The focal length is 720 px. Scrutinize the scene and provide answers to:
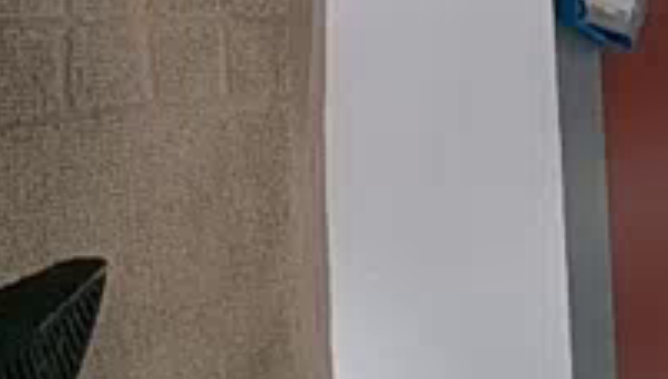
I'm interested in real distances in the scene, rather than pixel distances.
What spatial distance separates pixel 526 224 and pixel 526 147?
0.146 feet

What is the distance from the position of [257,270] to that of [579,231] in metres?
1.92

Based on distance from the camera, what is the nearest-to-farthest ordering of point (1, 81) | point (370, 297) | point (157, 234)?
point (1, 81) → point (157, 234) → point (370, 297)

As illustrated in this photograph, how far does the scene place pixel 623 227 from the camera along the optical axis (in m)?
2.23

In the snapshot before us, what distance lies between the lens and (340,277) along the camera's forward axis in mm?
331

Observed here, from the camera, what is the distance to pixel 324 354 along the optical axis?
308 millimetres

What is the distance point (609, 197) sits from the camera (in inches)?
85.29

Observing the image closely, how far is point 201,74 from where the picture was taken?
0.26 meters

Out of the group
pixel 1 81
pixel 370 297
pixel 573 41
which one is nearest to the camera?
pixel 1 81

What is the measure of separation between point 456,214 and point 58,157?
8.31 inches

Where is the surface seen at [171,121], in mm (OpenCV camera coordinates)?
(-57, -25, 259)

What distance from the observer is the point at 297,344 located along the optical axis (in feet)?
0.97

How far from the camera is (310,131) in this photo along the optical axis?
0.29 m

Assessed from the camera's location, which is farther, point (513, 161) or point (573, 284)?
point (573, 284)

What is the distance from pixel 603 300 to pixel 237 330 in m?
2.07

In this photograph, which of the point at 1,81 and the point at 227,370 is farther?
the point at 227,370

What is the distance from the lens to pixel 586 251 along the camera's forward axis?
6.824 ft

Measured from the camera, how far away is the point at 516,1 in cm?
39.8

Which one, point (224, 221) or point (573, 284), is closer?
point (224, 221)

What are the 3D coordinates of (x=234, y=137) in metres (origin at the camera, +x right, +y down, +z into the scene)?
(-0.037, -0.020, 0.271)

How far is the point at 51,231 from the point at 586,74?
2002mm

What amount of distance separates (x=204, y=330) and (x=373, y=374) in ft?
0.34

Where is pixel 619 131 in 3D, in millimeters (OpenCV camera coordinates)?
(893, -180, 2189)
